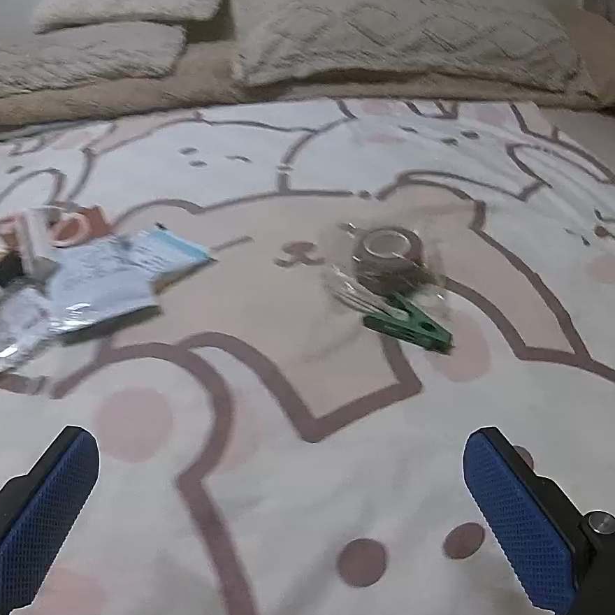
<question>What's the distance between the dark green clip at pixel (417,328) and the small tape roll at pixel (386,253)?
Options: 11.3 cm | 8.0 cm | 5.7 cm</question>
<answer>5.7 cm</answer>
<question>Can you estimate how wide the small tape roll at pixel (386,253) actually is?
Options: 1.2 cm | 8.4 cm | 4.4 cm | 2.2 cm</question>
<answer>4.4 cm</answer>
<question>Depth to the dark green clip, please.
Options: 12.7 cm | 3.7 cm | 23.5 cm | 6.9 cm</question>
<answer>23.5 cm</answer>
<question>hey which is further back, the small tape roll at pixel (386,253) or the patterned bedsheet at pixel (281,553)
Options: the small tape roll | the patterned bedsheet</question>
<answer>the small tape roll</answer>
